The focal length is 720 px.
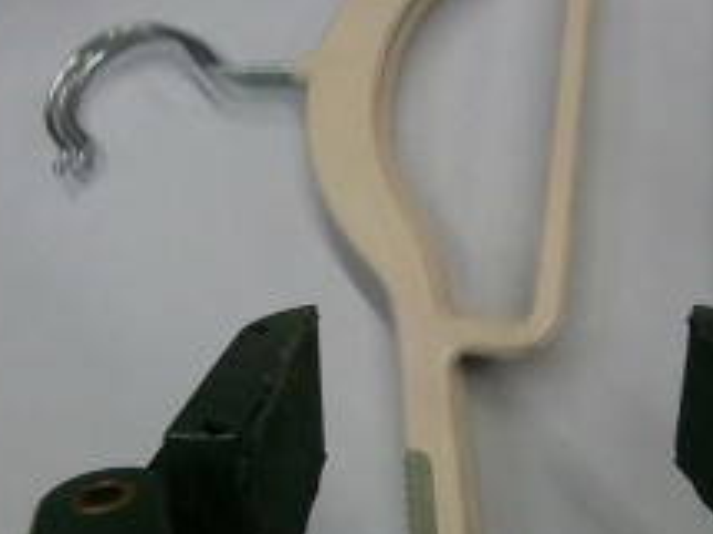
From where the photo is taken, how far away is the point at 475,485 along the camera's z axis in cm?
15.0

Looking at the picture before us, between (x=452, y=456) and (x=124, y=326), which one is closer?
(x=452, y=456)

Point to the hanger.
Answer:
(436, 349)

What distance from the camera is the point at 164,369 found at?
0.589 feet

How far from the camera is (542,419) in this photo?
0.504 feet

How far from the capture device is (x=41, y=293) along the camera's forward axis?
0.650ft

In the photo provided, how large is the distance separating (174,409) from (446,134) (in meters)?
0.099

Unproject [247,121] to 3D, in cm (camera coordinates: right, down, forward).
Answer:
(-3.0, -4.1, 21.3)

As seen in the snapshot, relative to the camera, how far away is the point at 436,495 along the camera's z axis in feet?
0.485

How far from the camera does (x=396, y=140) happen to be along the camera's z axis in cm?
19.9

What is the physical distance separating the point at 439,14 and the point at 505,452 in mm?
133

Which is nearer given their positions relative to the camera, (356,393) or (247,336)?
(247,336)

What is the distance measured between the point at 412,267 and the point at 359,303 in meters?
0.016

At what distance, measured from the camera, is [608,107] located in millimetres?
190

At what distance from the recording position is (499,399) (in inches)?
6.23

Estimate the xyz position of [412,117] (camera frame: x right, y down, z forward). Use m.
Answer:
(0.016, -0.041, 0.201)

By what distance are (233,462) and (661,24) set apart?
0.185m

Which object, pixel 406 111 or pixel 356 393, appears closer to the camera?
pixel 356 393
